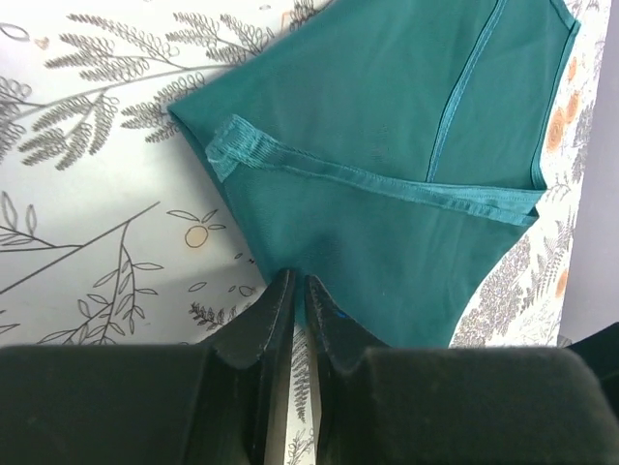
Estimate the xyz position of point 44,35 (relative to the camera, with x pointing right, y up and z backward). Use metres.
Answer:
(-0.065, 0.050, -0.094)

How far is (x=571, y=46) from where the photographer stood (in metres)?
0.312

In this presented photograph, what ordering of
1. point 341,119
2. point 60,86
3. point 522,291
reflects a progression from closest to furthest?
point 60,86 < point 341,119 < point 522,291

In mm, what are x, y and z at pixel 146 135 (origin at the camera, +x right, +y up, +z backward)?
(-47, 31, -115)

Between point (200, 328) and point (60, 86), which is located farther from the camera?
point (200, 328)

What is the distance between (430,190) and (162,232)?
0.508ft

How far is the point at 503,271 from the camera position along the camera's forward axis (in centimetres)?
34.1

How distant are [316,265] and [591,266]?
0.516 m

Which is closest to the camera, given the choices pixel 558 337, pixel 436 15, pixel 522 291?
pixel 436 15

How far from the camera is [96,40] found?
0.332ft

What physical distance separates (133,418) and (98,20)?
109 mm

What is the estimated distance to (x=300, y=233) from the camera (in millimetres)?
161

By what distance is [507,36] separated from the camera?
23.9 cm

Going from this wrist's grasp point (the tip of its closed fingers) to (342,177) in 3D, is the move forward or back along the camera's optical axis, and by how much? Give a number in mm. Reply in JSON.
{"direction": "forward", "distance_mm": 20}

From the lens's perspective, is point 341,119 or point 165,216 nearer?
point 165,216

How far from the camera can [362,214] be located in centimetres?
18.5

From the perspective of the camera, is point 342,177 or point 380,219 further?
point 380,219

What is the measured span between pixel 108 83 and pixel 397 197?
14.2cm

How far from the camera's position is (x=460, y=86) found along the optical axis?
216 millimetres

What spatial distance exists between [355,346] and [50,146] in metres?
0.094

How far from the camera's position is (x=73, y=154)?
0.104 meters

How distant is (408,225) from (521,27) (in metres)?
0.162

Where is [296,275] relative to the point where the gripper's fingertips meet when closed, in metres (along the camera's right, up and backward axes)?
(-0.001, 0.001, -0.015)

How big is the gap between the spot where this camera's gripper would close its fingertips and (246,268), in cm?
2.2

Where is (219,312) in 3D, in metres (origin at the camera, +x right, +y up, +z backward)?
(-0.032, -0.030, -0.148)

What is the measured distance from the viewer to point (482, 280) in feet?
0.955

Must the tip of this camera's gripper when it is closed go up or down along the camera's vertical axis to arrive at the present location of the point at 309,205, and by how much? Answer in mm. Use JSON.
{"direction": "up", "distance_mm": 31}
